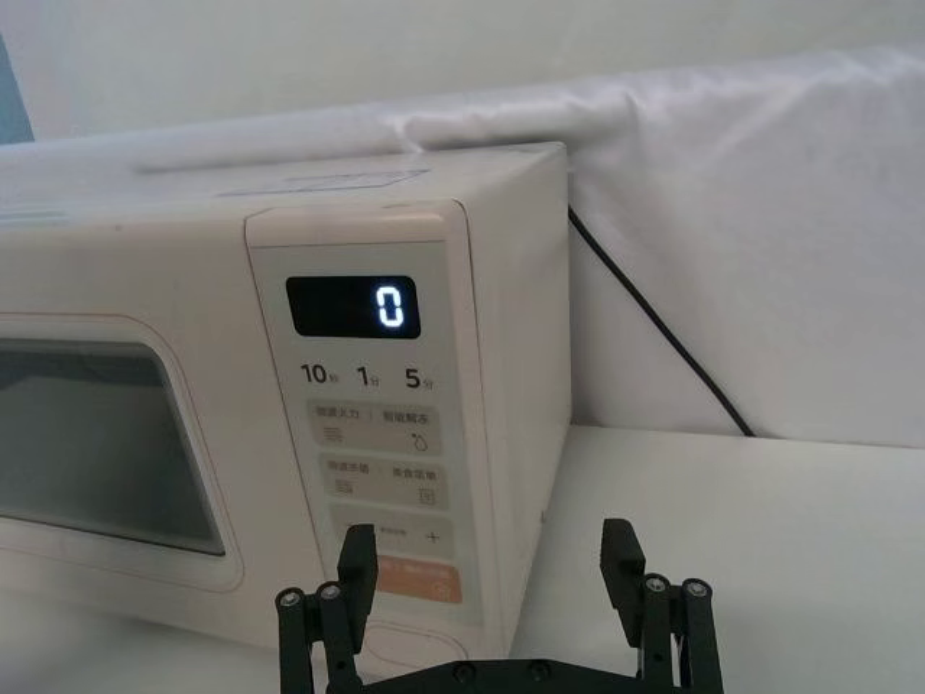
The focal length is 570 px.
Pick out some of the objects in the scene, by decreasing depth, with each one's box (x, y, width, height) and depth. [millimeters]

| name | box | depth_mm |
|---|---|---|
| white cloth | [0, 46, 925, 401] | 417 |
| white microwave oven | [0, 145, 571, 529] | 248 |

